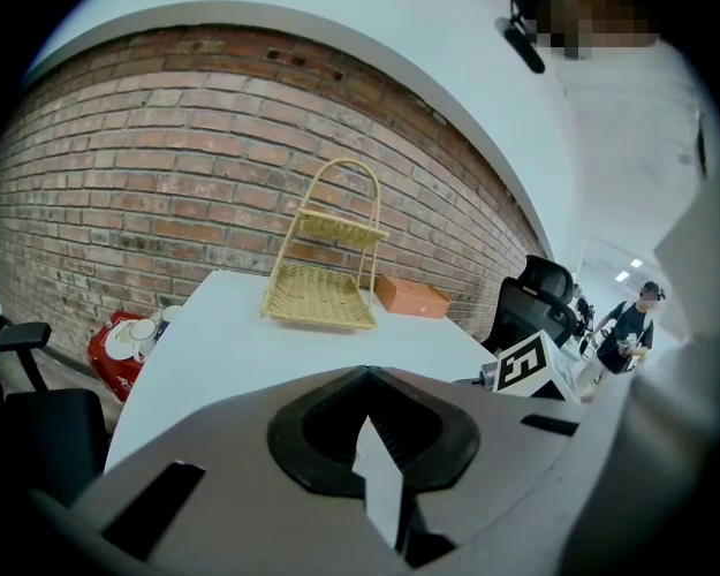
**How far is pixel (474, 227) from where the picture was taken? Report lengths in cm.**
Depth: 72.2 cm.

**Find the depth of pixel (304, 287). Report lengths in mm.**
Looks like 453 mm.

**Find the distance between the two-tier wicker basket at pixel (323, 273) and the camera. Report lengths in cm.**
Estimated at 51.9 cm.

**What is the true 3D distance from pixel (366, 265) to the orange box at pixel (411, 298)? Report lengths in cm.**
Just about 19.3 cm.

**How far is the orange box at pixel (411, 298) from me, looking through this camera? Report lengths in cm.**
53.2 cm or so.

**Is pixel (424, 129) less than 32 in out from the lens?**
yep

